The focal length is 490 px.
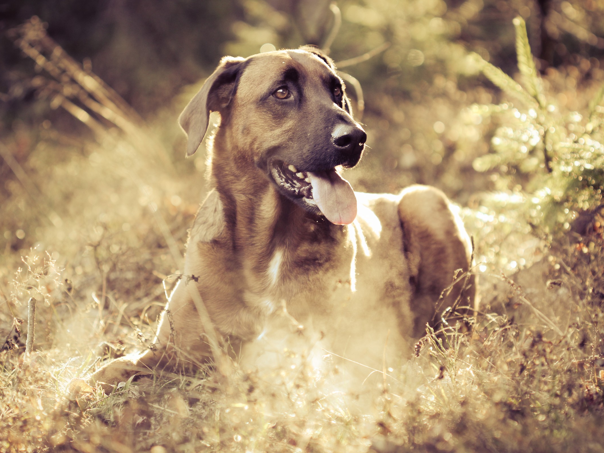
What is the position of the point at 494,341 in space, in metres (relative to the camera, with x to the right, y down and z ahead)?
(1.05, 0.63, 2.71)

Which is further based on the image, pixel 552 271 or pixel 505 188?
pixel 505 188

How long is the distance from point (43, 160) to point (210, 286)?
21.5 ft

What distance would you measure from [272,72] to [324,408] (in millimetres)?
2000

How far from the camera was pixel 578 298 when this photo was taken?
305cm

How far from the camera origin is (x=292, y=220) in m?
3.08

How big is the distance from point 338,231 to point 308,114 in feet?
2.45

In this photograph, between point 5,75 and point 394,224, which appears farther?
point 5,75

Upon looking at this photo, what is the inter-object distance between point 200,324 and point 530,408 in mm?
1821

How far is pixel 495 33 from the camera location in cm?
961

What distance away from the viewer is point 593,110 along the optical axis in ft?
12.6

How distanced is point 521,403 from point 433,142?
17.4 feet

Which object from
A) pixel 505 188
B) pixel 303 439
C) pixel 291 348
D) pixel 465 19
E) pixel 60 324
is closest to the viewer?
pixel 303 439

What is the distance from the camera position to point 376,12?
7.31 meters

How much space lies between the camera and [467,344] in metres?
2.70

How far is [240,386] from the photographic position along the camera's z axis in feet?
8.26

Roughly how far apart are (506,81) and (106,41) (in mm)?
8763

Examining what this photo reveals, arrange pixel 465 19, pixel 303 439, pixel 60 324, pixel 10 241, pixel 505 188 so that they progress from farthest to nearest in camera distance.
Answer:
pixel 465 19, pixel 10 241, pixel 505 188, pixel 60 324, pixel 303 439

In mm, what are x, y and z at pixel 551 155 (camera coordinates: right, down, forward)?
(1940, -556, 3848)

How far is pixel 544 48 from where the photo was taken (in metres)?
8.32

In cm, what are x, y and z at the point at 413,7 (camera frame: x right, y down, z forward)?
(169, -334, 750)

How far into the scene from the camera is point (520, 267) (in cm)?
399

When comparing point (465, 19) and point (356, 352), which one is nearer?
point (356, 352)
